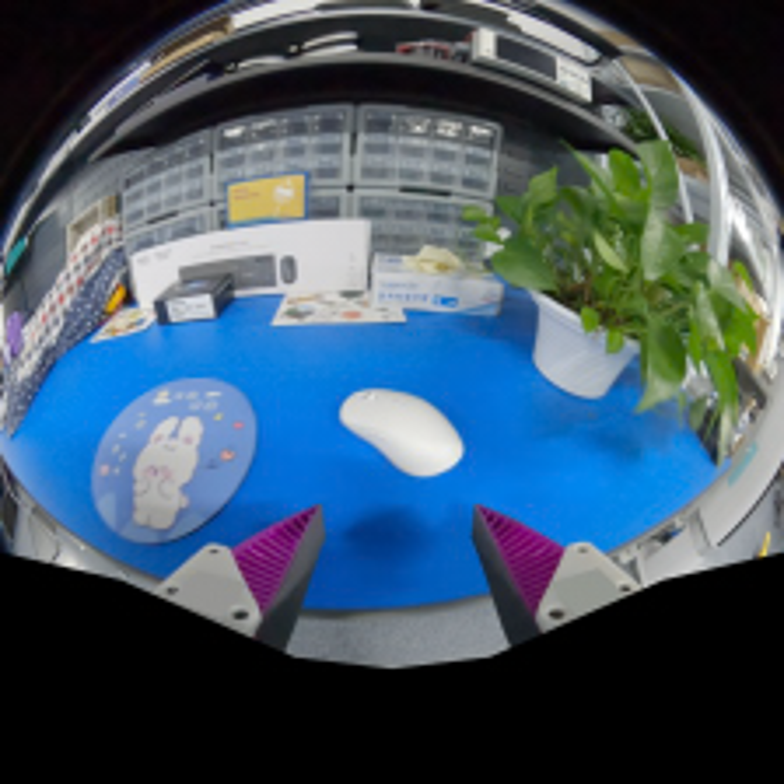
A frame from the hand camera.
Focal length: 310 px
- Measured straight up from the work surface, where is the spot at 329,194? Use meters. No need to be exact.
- The spot at 329,194 is 0.19 m above the work surface.
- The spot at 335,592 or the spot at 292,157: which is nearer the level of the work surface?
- Of the spot at 335,592 and the spot at 292,157, the spot at 335,592 is lower.
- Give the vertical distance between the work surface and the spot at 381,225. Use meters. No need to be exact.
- Measured up from the work surface, the spot at 381,225 is at 0.12 m.
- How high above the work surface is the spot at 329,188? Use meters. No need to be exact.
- Measured up from the work surface, the spot at 329,188 is at 0.20 m.
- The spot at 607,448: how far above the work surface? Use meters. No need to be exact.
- Measured up from the work surface, the spot at 607,448 is at 0.00 m.
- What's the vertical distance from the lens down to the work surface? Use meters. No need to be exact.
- The lens's height over the work surface is 0.21 m.
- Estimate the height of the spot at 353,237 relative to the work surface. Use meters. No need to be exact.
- Relative to the work surface, the height of the spot at 353,237 is 0.11 m.
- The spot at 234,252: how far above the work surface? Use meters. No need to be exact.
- The spot at 234,252 is 0.09 m above the work surface.
